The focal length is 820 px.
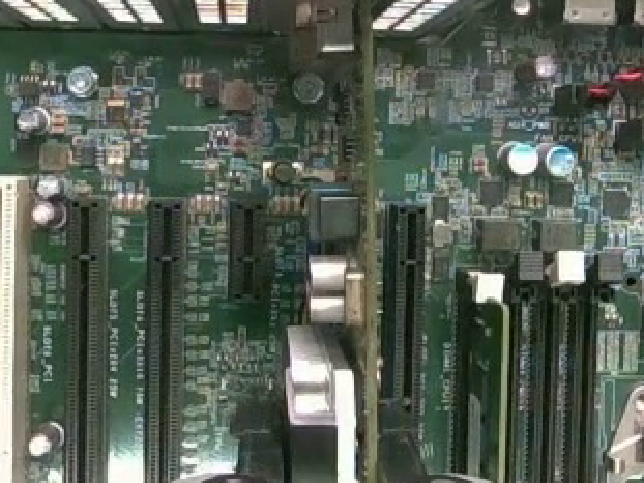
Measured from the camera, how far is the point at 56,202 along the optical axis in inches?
7.98

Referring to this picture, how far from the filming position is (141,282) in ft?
0.697

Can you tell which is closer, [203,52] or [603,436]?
[203,52]

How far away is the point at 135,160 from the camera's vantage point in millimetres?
209

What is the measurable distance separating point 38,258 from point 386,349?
0.307 ft

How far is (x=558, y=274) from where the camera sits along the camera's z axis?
204 mm

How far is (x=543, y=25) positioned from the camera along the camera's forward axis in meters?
0.215

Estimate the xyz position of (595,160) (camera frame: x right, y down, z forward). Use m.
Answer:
(0.073, -0.022, 0.222)

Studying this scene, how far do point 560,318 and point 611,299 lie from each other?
0.014 metres

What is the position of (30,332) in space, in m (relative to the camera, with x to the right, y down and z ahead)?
(-0.076, 0.024, 0.211)

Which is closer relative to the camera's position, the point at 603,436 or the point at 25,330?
the point at 25,330

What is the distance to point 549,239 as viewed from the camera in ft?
0.722

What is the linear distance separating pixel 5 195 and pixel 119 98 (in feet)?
0.124

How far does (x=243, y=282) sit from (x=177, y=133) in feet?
0.139

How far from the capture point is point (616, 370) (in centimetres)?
22.8

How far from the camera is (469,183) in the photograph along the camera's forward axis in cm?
21.9

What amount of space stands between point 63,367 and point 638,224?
158 millimetres

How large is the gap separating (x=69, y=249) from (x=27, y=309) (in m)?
0.019

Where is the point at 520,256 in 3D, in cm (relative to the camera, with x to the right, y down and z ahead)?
(4.8, 0.3, 20.4)

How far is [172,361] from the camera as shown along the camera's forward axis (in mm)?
215
